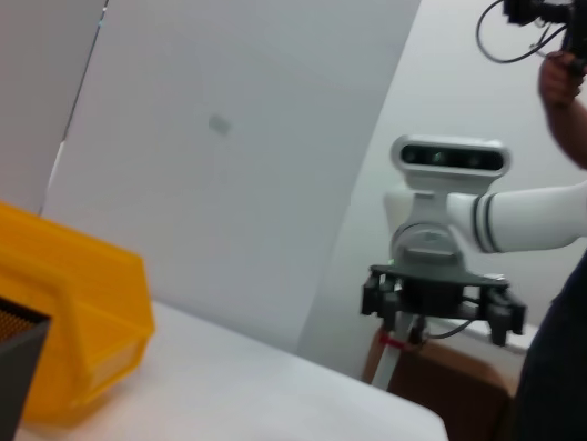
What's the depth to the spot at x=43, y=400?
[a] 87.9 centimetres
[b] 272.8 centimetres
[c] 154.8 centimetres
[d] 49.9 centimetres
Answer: d
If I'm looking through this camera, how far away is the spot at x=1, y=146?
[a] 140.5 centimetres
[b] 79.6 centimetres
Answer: b
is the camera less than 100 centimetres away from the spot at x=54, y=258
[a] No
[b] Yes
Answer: b
